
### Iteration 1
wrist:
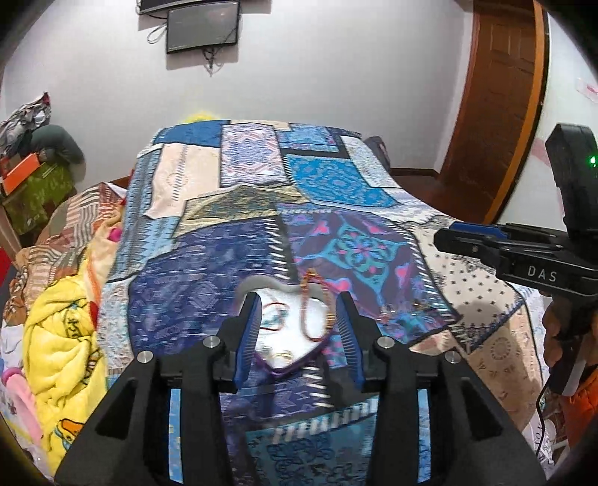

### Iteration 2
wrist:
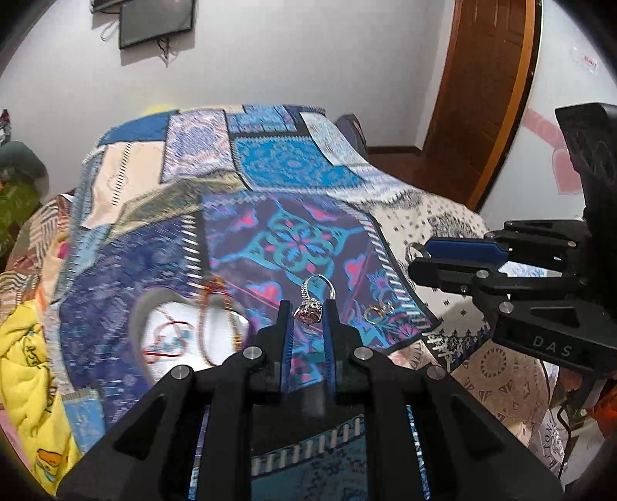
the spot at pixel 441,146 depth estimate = 1686mm
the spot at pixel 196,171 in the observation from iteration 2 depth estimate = 437mm
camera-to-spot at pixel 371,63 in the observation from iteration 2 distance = 1226mm
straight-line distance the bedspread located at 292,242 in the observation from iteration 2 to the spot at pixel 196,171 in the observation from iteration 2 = 329mm
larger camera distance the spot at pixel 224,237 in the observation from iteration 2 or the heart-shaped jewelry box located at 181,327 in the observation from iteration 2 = The spot at pixel 224,237 in the observation from iteration 2
